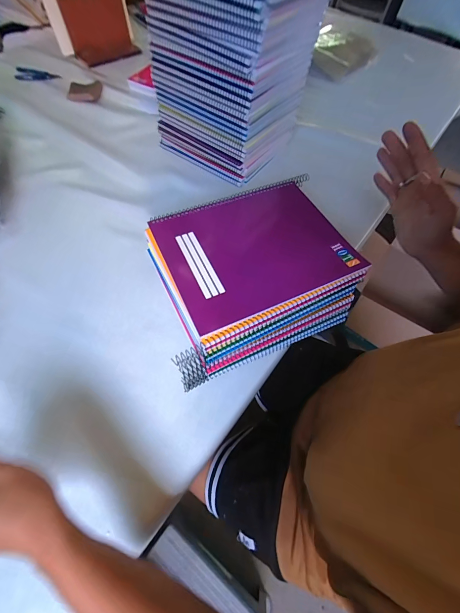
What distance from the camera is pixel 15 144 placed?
672 millimetres

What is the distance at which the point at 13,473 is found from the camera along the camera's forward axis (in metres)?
0.25

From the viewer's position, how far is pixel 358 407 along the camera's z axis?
300mm

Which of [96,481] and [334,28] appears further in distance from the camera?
[334,28]

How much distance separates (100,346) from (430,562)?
0.42 meters

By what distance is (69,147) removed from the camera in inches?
26.38

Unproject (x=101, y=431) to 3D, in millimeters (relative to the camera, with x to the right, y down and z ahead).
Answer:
(-171, 166, 367)

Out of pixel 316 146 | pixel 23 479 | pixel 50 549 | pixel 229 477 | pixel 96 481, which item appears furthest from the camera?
pixel 316 146

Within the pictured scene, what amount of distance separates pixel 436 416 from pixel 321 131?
76.6cm

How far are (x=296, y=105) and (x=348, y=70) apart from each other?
53.8cm

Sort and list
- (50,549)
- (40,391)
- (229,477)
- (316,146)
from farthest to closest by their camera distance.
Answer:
1. (316,146)
2. (229,477)
3. (40,391)
4. (50,549)

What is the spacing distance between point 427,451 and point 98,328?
436 millimetres

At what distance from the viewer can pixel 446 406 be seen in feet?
0.70

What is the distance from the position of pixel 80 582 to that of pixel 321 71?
1270 mm

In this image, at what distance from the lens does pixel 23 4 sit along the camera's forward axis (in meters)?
0.92

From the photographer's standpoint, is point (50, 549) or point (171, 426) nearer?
point (50, 549)

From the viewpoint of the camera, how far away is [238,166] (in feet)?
1.94

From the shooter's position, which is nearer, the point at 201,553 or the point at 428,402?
the point at 428,402

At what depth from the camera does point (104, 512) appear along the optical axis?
0.32 meters

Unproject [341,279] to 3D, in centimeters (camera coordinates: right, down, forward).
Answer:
(14.8, -3.6, 36.7)

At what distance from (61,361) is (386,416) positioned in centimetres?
42.9

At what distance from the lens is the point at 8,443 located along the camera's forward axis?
0.35 meters

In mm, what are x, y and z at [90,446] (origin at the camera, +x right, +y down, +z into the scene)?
(-180, 180, 356)
